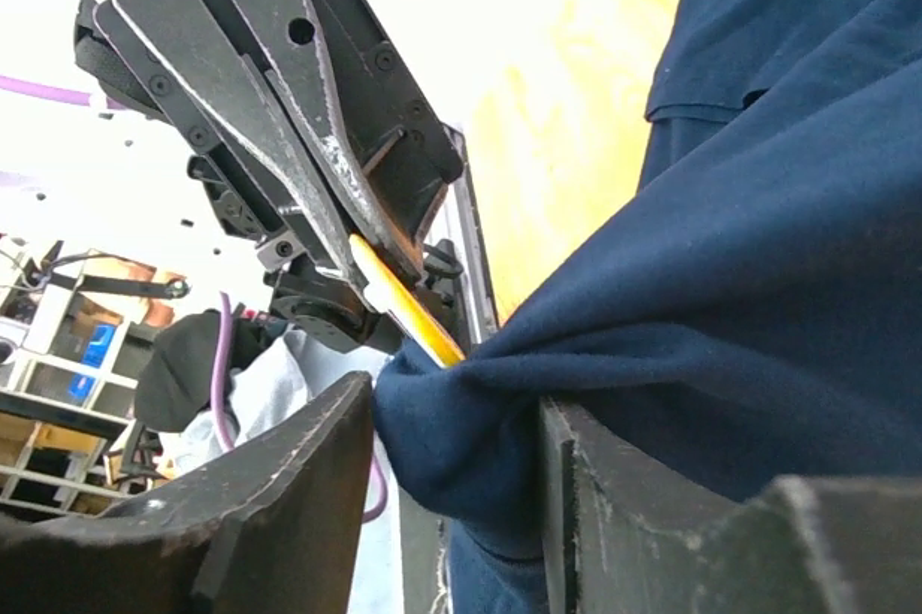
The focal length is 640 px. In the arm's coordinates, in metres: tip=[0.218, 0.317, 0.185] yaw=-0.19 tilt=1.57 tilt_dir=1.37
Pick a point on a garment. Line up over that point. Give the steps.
Garment: pixel (834, 308)
Where the gripper would land: (836, 547)
Offset right in the picture: about 0.063 m
Offset up in the picture: about 0.018 m
Picture right, in the arm's axes = (cos(yaw), sin(yaw)) = (cos(-0.19), sin(-0.19)) = (0.982, -0.189)
Picture up, in the arm's axes = (-sin(yaw), cos(yaw)) = (0.189, 0.982)
Move = offset right * picture right + offset up * picture up = 0.063 * (0.982, -0.189) + 0.018 * (0.189, 0.982) = (0.065, 0.006) m
Goal = tip + move = (0.218, 0.317) + (0.065, 0.006) = (0.283, 0.323) m
Length of the move = sqrt(0.065^2 + 0.006^2) = 0.065 m
Lined up before the move (within 0.02 m)? 0.065 >= 0.02, so no
